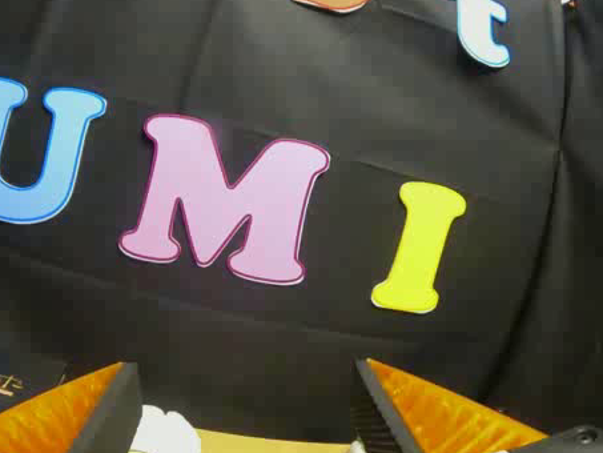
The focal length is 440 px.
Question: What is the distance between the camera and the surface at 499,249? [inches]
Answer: 38.9 inches

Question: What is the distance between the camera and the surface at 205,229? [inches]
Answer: 31.8 inches

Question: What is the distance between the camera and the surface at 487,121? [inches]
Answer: 37.9 inches

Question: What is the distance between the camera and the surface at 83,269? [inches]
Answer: 29.7 inches

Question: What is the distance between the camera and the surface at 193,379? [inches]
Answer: 32.3 inches

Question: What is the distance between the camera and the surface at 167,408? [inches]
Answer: 31.9 inches

